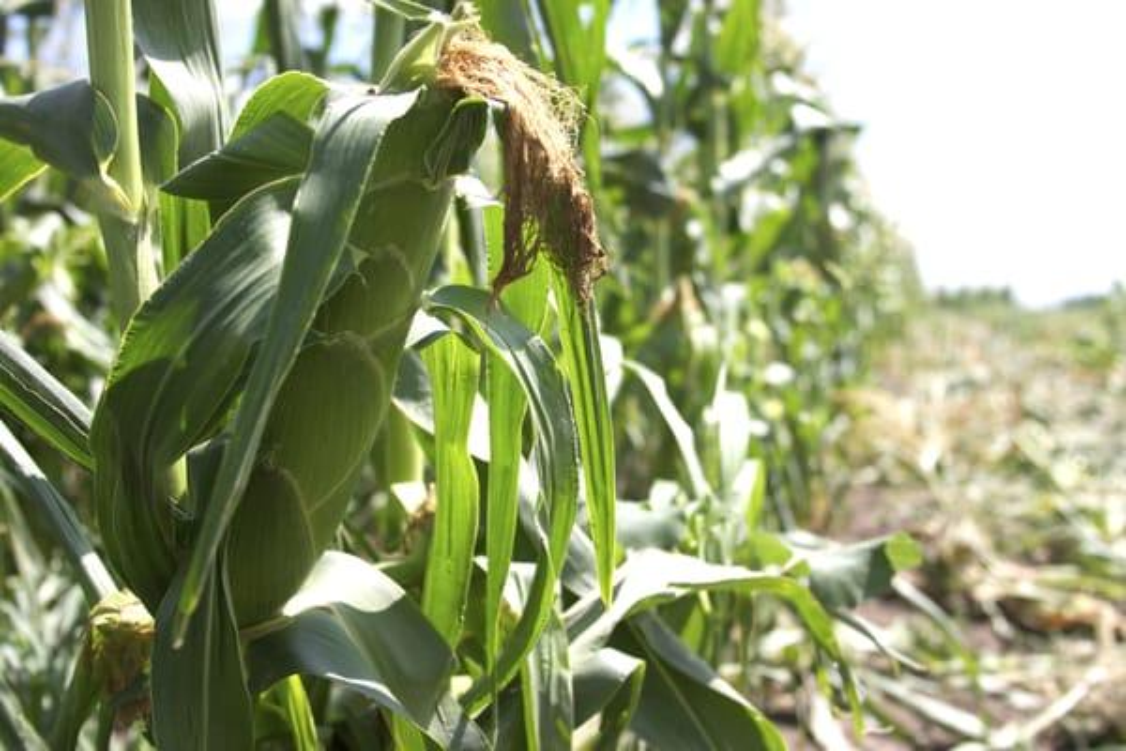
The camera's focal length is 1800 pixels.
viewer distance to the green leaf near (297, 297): 27.4 inches
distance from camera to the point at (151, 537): 32.9 inches
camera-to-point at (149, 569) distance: 33.2 inches
